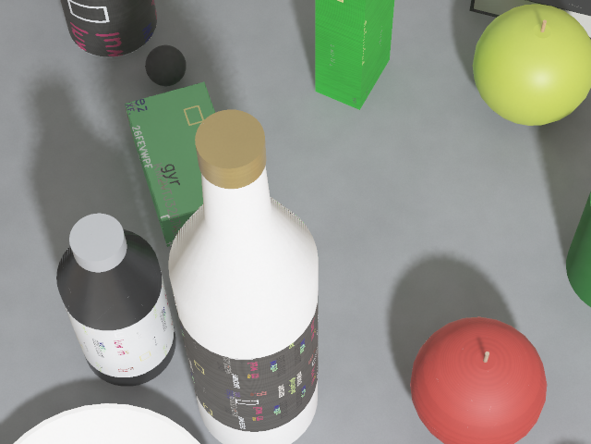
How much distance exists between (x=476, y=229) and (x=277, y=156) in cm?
14.7

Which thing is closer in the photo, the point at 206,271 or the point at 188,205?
the point at 206,271

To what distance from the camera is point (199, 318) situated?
2.085 ft

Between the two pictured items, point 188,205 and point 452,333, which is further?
point 188,205

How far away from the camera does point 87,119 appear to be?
91.6cm

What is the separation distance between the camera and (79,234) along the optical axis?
70.6cm

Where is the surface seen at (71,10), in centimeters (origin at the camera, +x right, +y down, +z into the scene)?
(-15.7, -14.8, 90.1)

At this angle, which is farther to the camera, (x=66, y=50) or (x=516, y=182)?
(x=66, y=50)

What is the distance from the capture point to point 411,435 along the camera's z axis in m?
0.80

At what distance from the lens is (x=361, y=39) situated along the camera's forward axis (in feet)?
2.77

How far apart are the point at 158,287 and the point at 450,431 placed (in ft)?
0.62

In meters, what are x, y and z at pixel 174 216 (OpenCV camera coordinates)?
(-0.079, -0.003, 0.835)

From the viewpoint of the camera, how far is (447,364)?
0.75 m

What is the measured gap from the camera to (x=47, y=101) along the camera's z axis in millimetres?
924

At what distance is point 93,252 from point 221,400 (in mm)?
111

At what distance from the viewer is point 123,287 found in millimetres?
721

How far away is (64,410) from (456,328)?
0.25m
